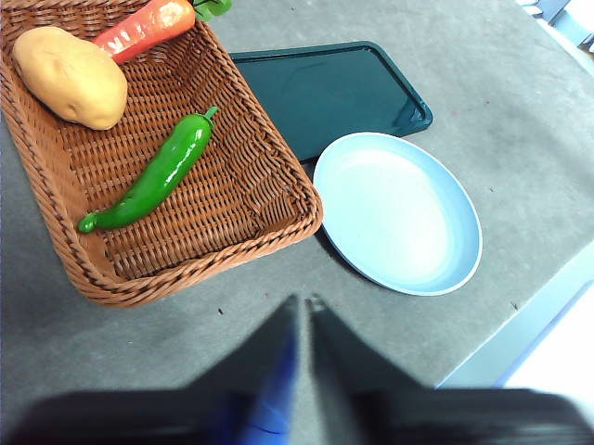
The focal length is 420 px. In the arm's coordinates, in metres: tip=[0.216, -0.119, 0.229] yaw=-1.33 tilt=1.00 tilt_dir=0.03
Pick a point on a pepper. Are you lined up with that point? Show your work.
Pepper: at (153, 174)
Spot straight below the gripper: (209, 437)
Gap right in the picture ≈ -0.073 m
Gap up in the picture ≈ 0.184 m
Picture right, in the arm's axes = (cos(yaw), sin(yaw)) = (cos(-1.33), sin(-1.33)) = (0.238, -0.971)
Picture up, in the arm's axes = (-sin(yaw), cos(yaw)) = (0.971, 0.238)
Move = gap right × picture right + gap up × picture up = -0.073 × (0.238, -0.971) + 0.184 × (0.971, 0.238) = (0.161, 0.115) m
New position = tip + move = (0.216, -0.119) + (0.161, 0.115) = (0.377, -0.004) m
Length of the move = √(0.161² + 0.115²) = 0.198 m
Lined up (within 0.02 m)? 0.198 ≥ 0.02, so no
